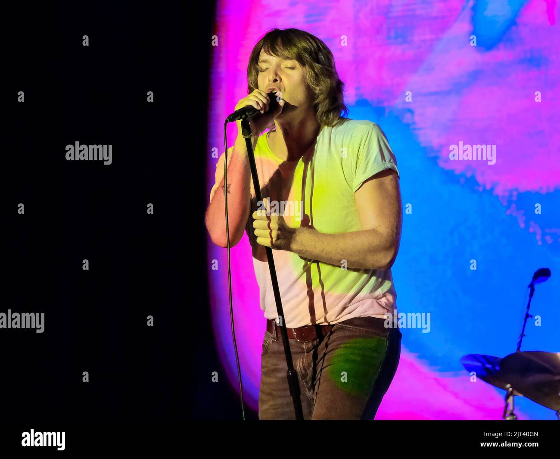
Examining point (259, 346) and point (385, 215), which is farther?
point (259, 346)

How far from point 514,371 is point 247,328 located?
115cm

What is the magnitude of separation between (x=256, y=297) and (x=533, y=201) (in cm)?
128

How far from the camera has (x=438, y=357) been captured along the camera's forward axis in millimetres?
2664

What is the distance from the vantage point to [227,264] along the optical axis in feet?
9.04

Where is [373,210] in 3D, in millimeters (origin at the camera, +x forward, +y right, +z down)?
(2148, 325, -66)

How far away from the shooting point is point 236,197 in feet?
7.52

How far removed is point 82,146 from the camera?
2.76 meters

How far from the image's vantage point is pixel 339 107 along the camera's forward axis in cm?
243

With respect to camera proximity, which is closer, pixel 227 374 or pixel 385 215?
pixel 385 215

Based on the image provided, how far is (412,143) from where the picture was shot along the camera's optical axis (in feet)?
8.80

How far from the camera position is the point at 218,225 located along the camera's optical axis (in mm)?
2385

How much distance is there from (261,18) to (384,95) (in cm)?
64

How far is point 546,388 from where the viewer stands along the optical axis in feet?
8.40

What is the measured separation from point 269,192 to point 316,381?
0.75 metres

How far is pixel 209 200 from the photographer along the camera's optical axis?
2.77m

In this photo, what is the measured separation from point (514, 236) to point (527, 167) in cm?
31

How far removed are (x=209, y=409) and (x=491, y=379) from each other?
1.23 m

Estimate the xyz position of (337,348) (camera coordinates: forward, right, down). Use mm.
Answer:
(2064, 191, 399)

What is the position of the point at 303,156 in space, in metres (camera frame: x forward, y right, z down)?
(2.38, 0.09, -0.28)
